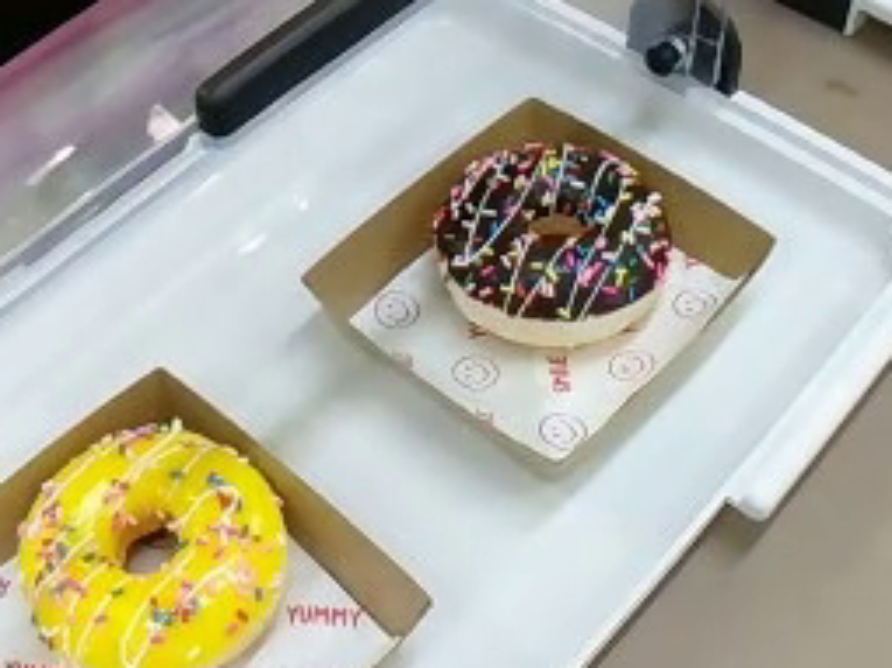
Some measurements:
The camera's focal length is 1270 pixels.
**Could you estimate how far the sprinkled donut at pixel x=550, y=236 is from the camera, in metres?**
0.485 metres

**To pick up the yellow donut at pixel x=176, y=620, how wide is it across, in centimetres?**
9.1 centimetres

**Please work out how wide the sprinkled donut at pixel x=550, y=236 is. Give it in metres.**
0.091 metres

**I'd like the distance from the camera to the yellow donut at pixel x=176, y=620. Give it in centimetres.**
40.1 centimetres

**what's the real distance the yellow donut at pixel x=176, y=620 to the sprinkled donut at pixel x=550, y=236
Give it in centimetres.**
20.3 centimetres

